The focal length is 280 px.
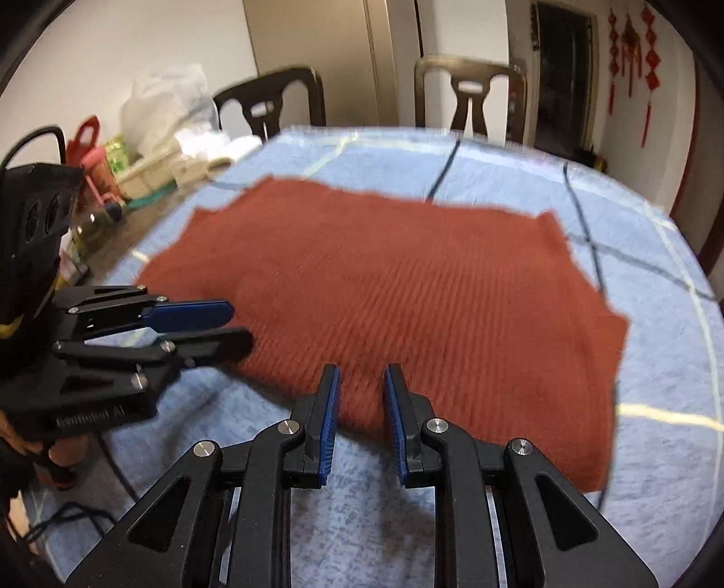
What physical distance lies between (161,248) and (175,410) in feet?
0.72

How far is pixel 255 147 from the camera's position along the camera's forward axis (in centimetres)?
44.5

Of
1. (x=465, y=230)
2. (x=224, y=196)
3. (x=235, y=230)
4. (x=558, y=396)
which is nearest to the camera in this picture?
(x=558, y=396)

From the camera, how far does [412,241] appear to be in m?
0.19

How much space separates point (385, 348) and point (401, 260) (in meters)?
0.07

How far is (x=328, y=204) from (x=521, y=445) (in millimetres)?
233

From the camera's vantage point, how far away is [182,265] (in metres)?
0.19

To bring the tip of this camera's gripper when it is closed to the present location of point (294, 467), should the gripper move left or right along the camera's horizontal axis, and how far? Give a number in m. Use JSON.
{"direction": "left", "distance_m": 0.019}

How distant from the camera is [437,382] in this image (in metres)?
0.12

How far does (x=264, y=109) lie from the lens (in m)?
0.64

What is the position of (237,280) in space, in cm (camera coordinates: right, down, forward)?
(-8.2, -1.6, 17.5)

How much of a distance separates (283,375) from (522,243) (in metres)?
0.18

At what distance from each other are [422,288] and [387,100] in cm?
96.5

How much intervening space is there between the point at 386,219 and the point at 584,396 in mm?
185

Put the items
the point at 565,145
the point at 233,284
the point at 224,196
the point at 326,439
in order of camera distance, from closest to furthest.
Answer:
the point at 326,439, the point at 233,284, the point at 224,196, the point at 565,145

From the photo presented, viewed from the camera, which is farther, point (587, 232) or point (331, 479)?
point (587, 232)

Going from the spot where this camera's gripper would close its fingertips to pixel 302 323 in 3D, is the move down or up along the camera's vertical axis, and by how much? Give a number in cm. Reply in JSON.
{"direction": "up", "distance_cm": 2.6}

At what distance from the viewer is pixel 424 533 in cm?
8.5

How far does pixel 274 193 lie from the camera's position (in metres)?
0.26

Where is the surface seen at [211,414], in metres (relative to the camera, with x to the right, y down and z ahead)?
(-0.081, 0.061, 0.128)

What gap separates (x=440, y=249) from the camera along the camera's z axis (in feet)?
0.58

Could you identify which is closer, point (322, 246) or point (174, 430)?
point (174, 430)

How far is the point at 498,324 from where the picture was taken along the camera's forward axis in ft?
0.43

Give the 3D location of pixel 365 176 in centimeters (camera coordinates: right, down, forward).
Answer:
(0.6, -14.5, 29.4)

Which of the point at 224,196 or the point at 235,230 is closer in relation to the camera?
the point at 235,230

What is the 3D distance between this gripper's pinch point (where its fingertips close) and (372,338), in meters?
0.02

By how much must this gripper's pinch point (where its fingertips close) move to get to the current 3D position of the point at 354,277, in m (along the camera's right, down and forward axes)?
(-0.004, -0.052, 0.034)
